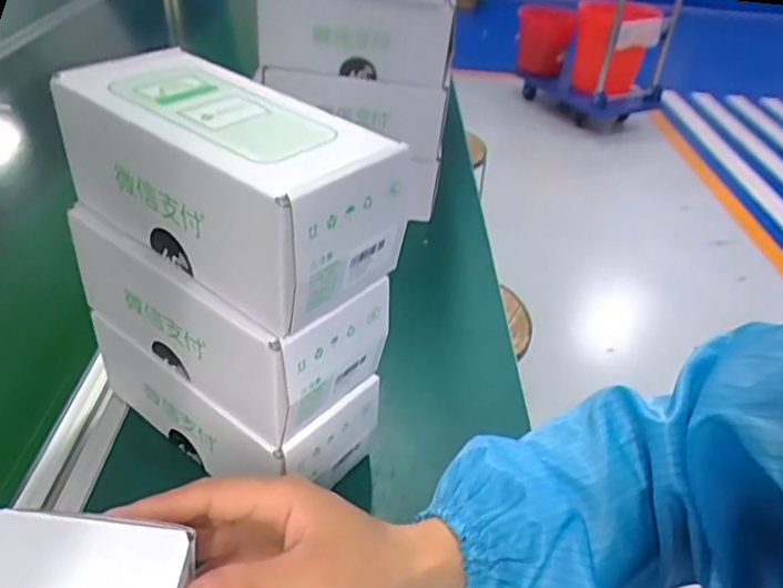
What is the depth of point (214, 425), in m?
0.38
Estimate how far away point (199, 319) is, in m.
0.34
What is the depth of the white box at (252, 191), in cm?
33.8
